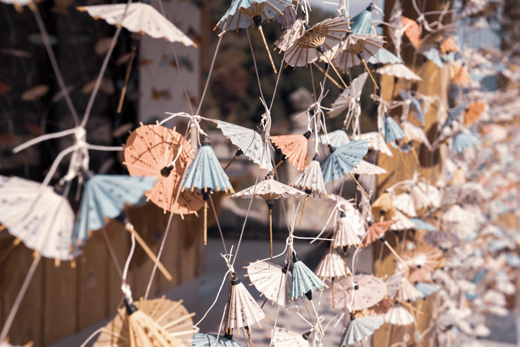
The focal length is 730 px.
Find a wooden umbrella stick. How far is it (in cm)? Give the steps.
Pixel: (127, 78)
Edges: (118, 113), (135, 43)
Apparent size = √((135 − 118)² + (113 − 43)²) = 72 px
Physical size ≈ 7.1 cm
Distance from the camera = focal length × physical size ÷ apparent size = 730 × 7.1 ÷ 72 = 72.0 cm
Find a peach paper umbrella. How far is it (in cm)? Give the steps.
Pixel: (164, 166)
Edges: (141, 126), (189, 213)
Apparent size = √((189 − 141)² + (213 − 126)²) = 99 px
Physical size ≈ 9.7 cm
Distance from the camera = focal length × physical size ÷ apparent size = 730 × 9.7 ÷ 99 = 71.5 cm
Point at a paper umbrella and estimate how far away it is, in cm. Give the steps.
Pixel: (206, 177)
Edges: (205, 139), (207, 243)
Apparent size = √((207 − 205)² + (243 − 139)²) = 104 px
Physical size ≈ 9.7 cm
Distance from the camera = focal length × physical size ÷ apparent size = 730 × 9.7 ÷ 104 = 68.1 cm
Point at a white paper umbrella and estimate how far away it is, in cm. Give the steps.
Pixel: (241, 307)
Edges: (234, 272), (248, 333)
Apparent size = √((248 − 234)² + (333 − 272)²) = 63 px
Physical size ≈ 6.2 cm
Distance from the camera = focal length × physical size ÷ apparent size = 730 × 6.2 ÷ 63 = 71.8 cm
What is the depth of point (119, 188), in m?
0.60
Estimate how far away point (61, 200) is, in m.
0.60
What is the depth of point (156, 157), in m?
0.72
